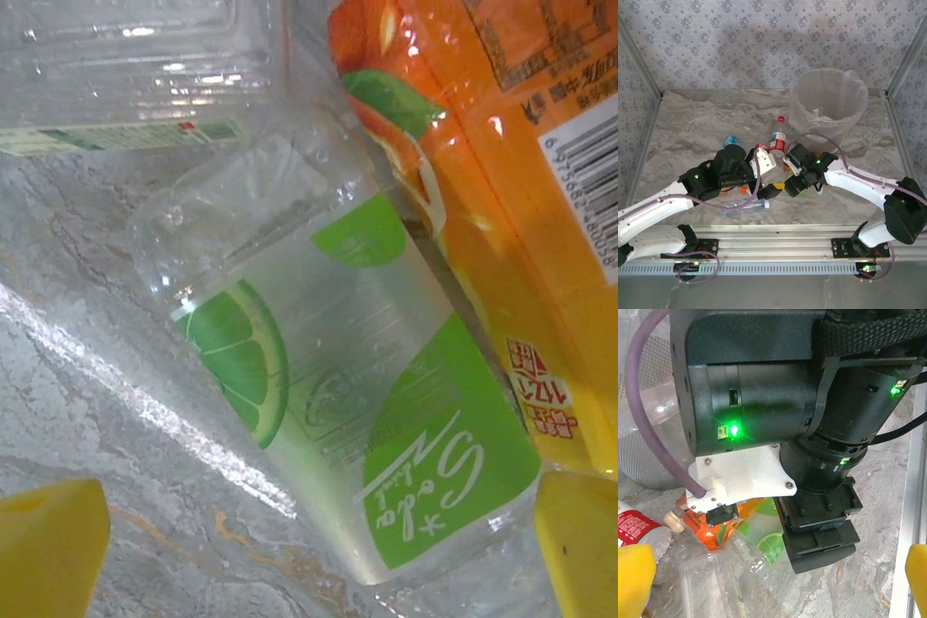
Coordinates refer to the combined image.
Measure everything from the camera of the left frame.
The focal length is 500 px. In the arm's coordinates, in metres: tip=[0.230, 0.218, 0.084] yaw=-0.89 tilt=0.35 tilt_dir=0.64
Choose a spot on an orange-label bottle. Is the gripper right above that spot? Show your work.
Orange-label bottle: at (546, 232)
Spot straight below the gripper: (320, 469)
Error right in the picture ≈ 0.047 m
Error up in the picture ≈ 0.049 m
Picture right, in the arm's axes = (cos(yaw), sin(yaw)) = (cos(-0.89), sin(-0.89)) = (0.629, -0.777)
Picture up, in the arm's axes = (-sin(yaw), cos(yaw)) = (0.777, 0.629)
Move = error right × picture right + error up × picture up = 0.047 × (0.629, -0.777) + 0.049 × (0.777, 0.629) = (0.068, -0.006) m
New position = tip + move = (0.230, 0.218) + (0.068, -0.006) = (0.298, 0.212) m
Distance to move = √(0.068² + (-0.006)²) = 0.068 m
Lined up (within 0.02 m)? 0.068 ≥ 0.02, so no
